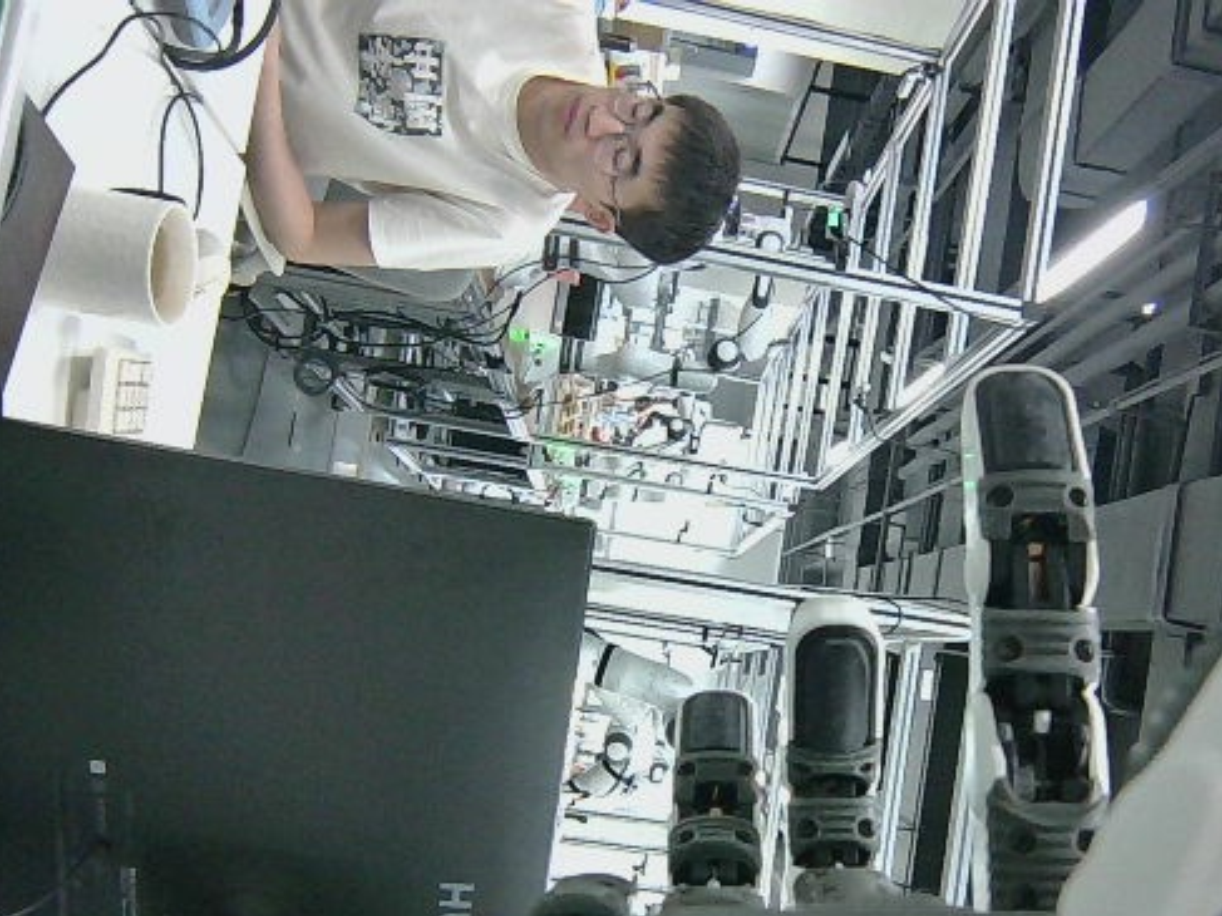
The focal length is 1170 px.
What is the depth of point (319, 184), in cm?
157.9
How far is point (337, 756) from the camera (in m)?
0.623
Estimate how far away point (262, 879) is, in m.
0.647
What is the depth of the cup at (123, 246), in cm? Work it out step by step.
True size: about 8.4 cm
Edges: (113, 314), (132, 193)
Size in the image = sqrt((132 - 113)^2 + (314 - 193)^2) = 122 px
Distance = focal length * true size / size in the image = 1170 * 8.4 / 122 = 80.6 cm
